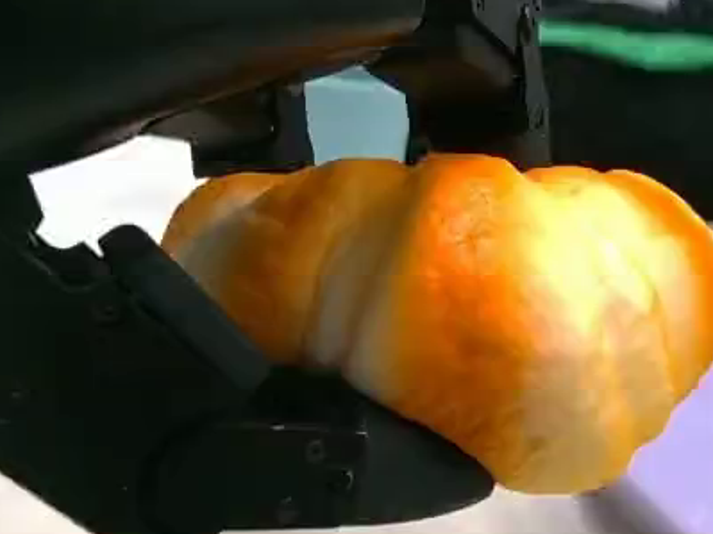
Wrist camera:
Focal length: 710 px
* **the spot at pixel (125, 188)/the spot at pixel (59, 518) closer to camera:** the spot at pixel (59, 518)
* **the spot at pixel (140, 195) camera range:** 47.5cm
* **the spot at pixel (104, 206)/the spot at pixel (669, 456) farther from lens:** the spot at pixel (104, 206)
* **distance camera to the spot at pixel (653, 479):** 24.5cm
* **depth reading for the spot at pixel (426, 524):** 22.3cm
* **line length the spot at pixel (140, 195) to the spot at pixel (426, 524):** 32.6cm
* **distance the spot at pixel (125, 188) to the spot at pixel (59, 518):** 30.3cm
